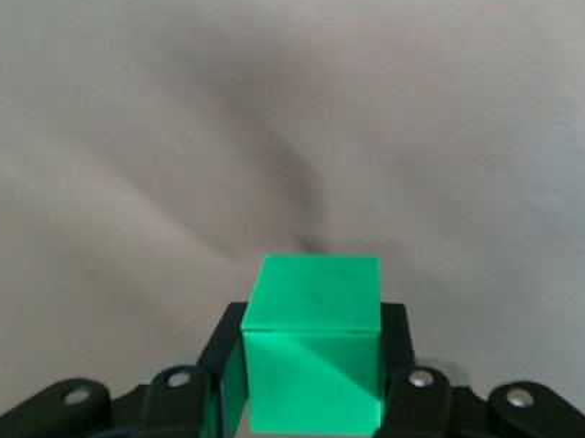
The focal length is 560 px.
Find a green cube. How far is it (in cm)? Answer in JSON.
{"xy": [313, 353], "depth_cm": 13.3}
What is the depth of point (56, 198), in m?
0.20
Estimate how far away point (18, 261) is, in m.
0.21
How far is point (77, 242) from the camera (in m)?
0.21
